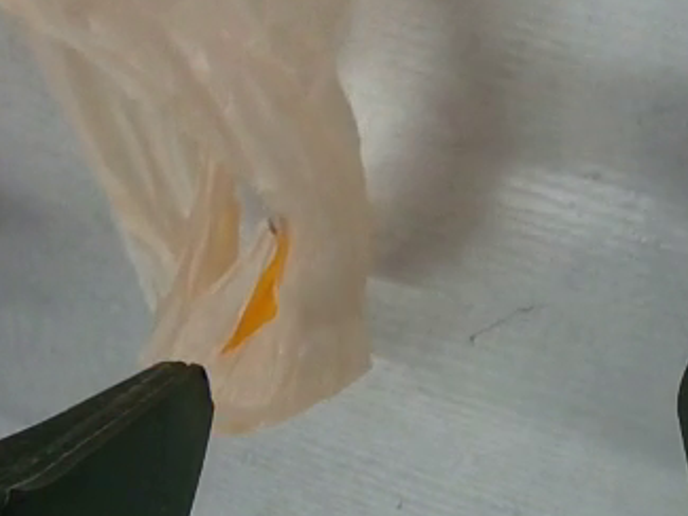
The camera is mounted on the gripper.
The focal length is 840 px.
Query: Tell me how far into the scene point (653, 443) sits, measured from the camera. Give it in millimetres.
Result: Point (653, 443) sits about 207 mm away.
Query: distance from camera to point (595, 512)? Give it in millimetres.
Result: The camera is 224 mm from point (595, 512).
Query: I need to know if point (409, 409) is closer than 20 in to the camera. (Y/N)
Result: Y
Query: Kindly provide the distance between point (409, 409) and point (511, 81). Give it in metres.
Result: My estimate is 0.101 m.
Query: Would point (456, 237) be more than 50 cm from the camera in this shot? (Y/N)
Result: N
